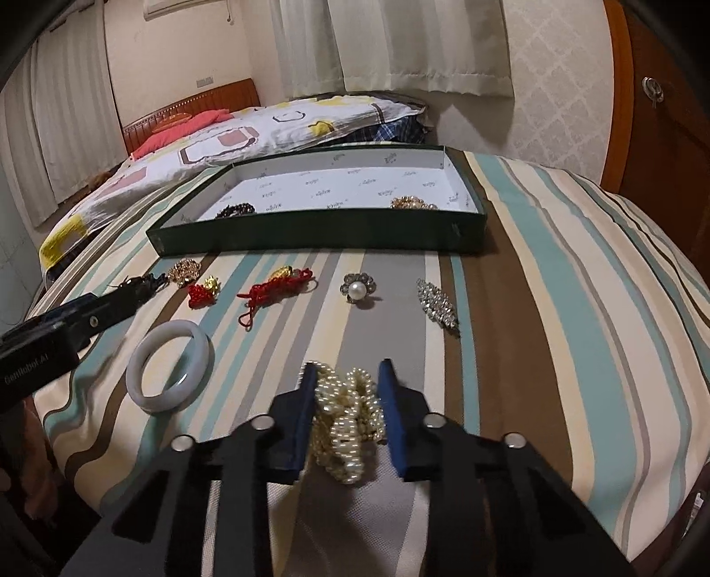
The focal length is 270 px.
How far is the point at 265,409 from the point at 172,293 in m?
0.15

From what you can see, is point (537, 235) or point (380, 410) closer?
point (380, 410)

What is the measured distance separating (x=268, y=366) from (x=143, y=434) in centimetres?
9.2

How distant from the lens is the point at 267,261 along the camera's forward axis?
21.2 centimetres

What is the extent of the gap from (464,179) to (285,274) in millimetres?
192

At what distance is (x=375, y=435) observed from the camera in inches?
4.23

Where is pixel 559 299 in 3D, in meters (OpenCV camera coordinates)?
(0.149, -0.003, 0.148)

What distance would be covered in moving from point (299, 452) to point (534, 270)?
0.652 feet

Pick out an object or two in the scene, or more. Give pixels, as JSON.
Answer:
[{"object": "pearl necklace", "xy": [349, 420]}]

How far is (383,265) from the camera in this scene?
0.19 meters

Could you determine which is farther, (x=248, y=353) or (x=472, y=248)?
(x=472, y=248)

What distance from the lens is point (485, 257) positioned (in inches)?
7.34

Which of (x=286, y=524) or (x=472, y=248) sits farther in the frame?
(x=472, y=248)

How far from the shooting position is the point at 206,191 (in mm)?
323

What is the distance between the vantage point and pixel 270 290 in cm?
17.5

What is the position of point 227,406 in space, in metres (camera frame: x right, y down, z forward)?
(-0.062, 0.054, 0.126)

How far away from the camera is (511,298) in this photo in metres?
0.16

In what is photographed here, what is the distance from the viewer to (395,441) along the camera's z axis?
75mm
